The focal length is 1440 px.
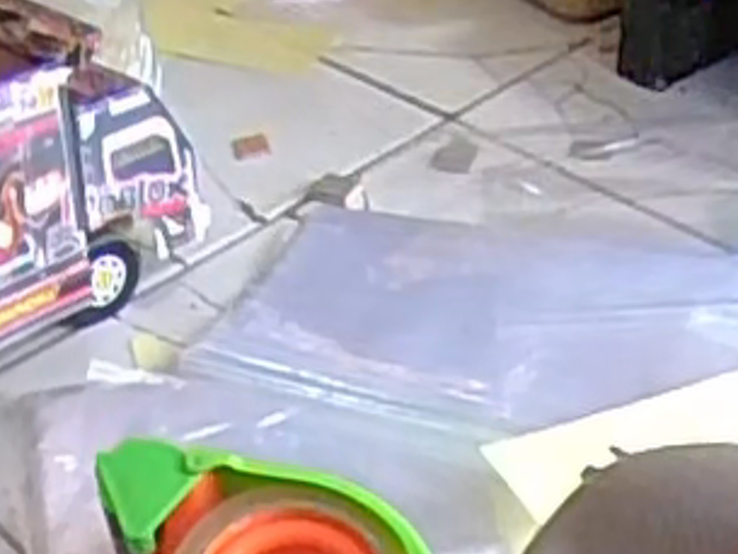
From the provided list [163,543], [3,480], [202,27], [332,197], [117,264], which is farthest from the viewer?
[202,27]

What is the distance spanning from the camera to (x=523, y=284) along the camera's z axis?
2.485 ft

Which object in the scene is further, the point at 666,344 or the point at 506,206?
the point at 506,206

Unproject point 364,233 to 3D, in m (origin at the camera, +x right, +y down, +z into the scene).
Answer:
(-0.003, -0.024, 0.816)

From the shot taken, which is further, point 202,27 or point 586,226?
point 202,27

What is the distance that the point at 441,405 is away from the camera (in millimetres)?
681

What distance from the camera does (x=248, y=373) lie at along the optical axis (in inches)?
27.62

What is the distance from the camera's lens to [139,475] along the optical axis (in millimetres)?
574

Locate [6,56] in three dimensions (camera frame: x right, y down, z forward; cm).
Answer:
(-17.7, -10.8, 69.5)

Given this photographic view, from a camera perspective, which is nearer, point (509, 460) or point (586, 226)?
point (509, 460)

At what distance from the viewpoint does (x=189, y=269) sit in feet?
2.630

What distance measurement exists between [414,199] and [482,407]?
7.93 inches

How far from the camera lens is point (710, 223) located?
0.807 metres

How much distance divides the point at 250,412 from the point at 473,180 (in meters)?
0.239

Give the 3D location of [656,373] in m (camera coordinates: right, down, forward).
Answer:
(0.134, 0.046, 0.694)

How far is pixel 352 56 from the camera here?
99.6cm

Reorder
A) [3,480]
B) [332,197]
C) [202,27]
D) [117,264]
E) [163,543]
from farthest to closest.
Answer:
[202,27] > [332,197] > [117,264] > [3,480] > [163,543]

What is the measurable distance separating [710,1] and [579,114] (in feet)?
0.342

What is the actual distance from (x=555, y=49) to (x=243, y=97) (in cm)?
21.1

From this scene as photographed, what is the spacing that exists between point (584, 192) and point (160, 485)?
364mm

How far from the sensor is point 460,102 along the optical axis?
3.083 ft

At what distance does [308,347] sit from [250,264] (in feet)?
0.383

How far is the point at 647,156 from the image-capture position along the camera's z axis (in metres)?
0.852
